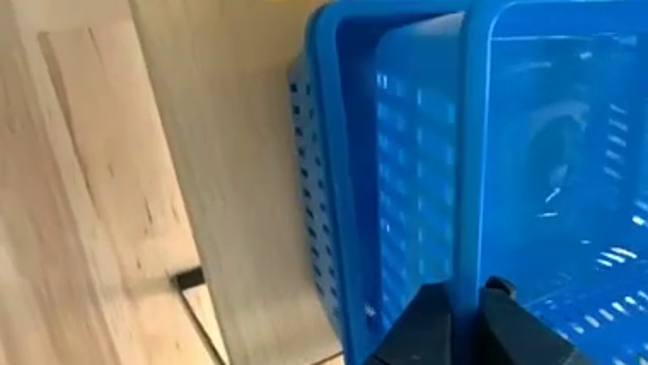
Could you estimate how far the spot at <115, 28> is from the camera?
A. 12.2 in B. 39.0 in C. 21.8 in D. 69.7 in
A
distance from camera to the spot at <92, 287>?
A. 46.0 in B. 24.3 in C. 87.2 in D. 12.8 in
D
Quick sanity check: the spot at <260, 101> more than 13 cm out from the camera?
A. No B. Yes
B
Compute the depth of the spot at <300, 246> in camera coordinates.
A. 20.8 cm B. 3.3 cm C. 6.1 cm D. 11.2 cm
A
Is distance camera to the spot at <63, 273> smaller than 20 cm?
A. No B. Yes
A
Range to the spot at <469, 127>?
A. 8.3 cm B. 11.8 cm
A
